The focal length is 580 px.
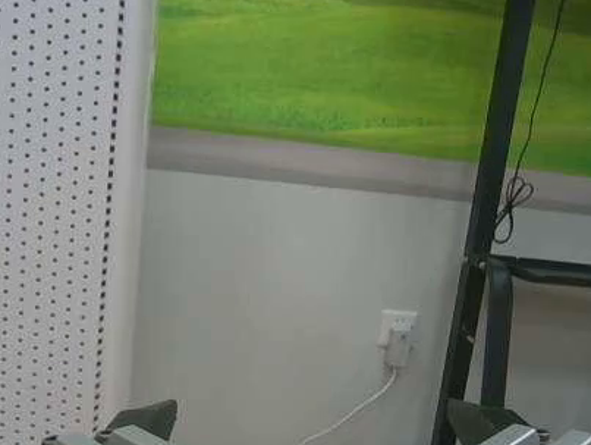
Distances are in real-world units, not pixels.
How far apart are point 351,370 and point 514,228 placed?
491 millimetres

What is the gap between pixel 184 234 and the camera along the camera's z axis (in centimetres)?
119.5

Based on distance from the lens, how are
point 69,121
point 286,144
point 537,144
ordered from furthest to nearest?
point 537,144
point 286,144
point 69,121

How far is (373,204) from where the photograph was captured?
1257 mm

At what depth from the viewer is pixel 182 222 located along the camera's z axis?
3.909 ft

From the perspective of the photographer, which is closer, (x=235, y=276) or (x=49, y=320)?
(x=49, y=320)

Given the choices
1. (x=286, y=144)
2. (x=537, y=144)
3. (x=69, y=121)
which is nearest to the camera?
(x=69, y=121)

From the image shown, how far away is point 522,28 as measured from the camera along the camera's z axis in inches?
44.95

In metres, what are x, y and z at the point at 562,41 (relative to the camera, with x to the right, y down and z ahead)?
(0.576, -0.387, 1.292)

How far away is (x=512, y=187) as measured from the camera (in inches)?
51.44

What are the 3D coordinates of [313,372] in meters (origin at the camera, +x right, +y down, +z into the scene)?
(0.040, 0.338, 1.275)

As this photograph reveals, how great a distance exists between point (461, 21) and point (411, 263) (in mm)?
517

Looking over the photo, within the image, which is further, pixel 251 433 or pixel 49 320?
pixel 251 433

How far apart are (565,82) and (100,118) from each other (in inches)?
41.82

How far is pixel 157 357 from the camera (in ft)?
3.983

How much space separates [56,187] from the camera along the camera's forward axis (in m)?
0.632

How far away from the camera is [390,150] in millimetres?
1250

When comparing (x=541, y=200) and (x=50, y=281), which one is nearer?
(x=50, y=281)

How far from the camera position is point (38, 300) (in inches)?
25.16

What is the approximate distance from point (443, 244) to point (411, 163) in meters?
0.195

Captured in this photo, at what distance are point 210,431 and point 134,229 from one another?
2.397 ft

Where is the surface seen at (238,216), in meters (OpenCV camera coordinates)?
(-0.119, -0.010, 1.210)

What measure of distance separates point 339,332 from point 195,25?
2.302 feet
